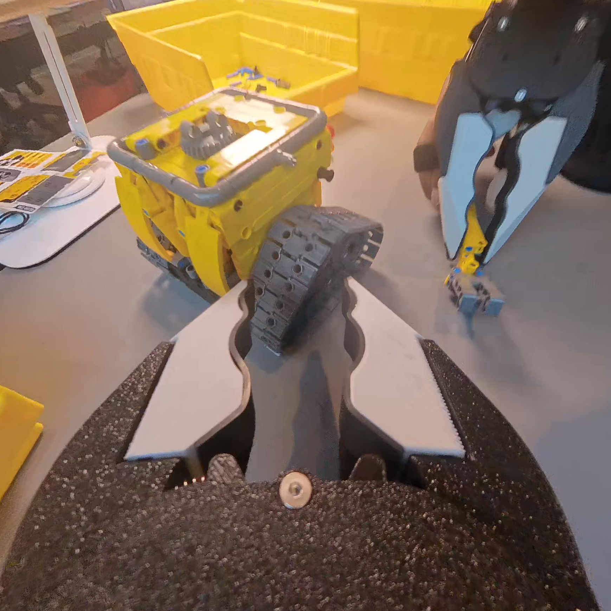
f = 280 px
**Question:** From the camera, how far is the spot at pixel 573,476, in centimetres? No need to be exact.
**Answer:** 15 cm

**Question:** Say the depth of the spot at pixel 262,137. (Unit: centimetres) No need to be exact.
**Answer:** 15 cm

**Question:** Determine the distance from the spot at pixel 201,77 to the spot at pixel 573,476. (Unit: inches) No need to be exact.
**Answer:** 17 in

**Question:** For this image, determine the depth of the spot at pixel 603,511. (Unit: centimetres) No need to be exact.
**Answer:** 14 cm

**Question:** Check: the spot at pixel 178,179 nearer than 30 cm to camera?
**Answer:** yes

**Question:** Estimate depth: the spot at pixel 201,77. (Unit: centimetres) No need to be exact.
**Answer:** 29 cm

